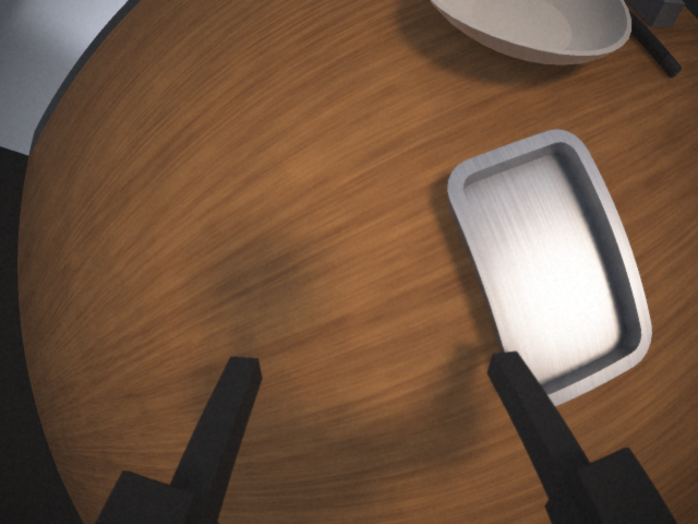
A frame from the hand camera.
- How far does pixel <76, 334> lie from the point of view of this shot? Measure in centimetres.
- 24.2 cm
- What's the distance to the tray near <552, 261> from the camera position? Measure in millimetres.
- 118 mm
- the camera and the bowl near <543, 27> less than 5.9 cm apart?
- No
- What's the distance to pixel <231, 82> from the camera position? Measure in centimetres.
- 19.3 cm
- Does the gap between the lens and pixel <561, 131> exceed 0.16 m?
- No
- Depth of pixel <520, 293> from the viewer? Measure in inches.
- 4.8 in
